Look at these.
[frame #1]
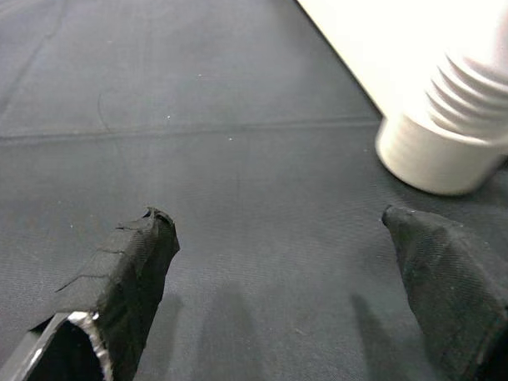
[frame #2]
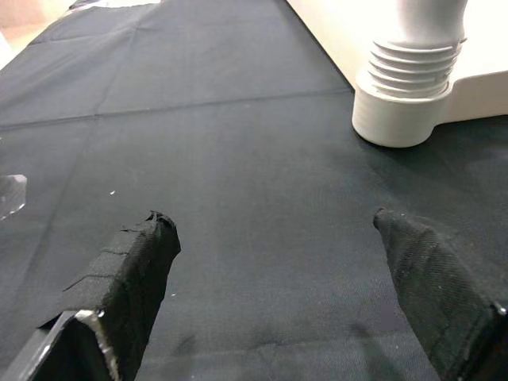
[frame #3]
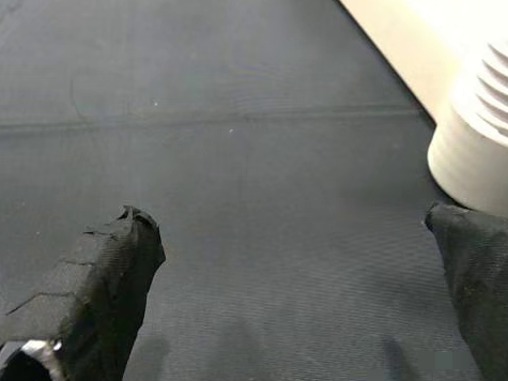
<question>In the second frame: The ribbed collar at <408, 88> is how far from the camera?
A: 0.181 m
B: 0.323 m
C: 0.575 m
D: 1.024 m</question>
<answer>A: 0.181 m</answer>
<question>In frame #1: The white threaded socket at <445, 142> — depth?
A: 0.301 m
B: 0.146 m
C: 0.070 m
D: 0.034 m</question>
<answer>B: 0.146 m</answer>
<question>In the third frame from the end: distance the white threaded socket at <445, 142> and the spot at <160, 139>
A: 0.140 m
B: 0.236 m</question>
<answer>A: 0.140 m</answer>
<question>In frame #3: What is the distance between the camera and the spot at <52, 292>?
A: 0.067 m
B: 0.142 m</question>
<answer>A: 0.067 m</answer>
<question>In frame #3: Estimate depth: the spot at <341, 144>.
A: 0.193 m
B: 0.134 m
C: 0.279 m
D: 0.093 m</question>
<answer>A: 0.193 m</answer>
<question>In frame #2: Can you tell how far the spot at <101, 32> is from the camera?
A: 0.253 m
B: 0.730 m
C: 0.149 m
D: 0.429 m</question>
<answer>D: 0.429 m</answer>
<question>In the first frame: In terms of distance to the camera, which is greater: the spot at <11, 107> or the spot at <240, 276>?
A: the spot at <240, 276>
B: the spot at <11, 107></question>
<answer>B: the spot at <11, 107></answer>
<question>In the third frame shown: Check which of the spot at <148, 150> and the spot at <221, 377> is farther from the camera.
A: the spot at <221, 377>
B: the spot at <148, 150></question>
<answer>B: the spot at <148, 150></answer>
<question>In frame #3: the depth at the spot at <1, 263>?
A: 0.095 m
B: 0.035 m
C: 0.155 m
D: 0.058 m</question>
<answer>C: 0.155 m</answer>
